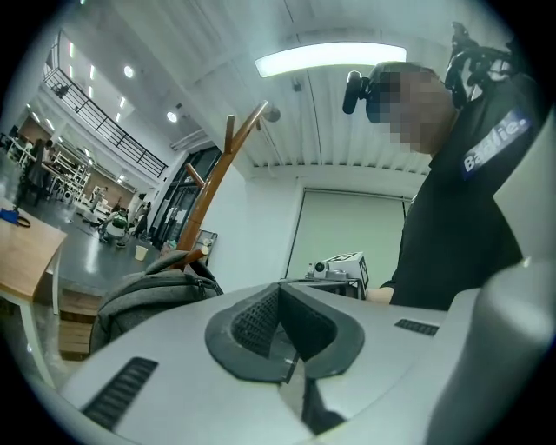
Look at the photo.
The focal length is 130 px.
The point at 270,109 is how far from the camera in feet?
Answer: ~3.7 feet
which is deeper the point at 360,282 or the point at 393,174
Answer: the point at 393,174
depth of the point at 192,138
Answer in feet.
Answer: ~13.2 feet
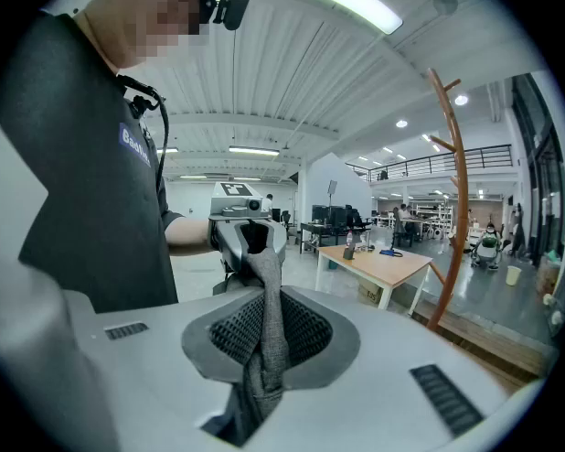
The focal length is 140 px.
The point at 281,145 is how far from the camera in feet?
Answer: ~11.6 feet
which is deeper the point at 207,189 or the point at 219,318
Answer: the point at 207,189
depth of the point at 175,181
Answer in feet.
Answer: ~14.8 feet
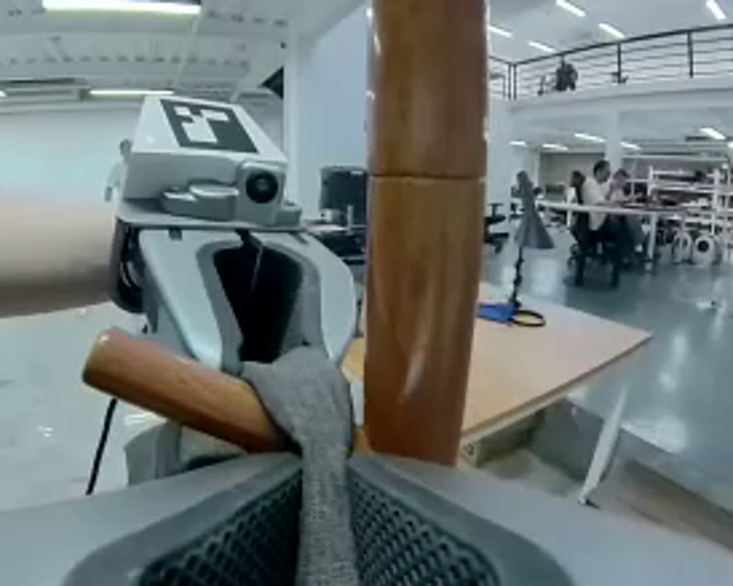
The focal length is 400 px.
The point at 287,536 is how far from the camera in feet?
Answer: ~0.3 feet
which is deeper the point at 343,236 or the point at 28,161
Answer: the point at 28,161
depth of the point at 311,164
Answer in feet.
Answer: ~13.5 feet
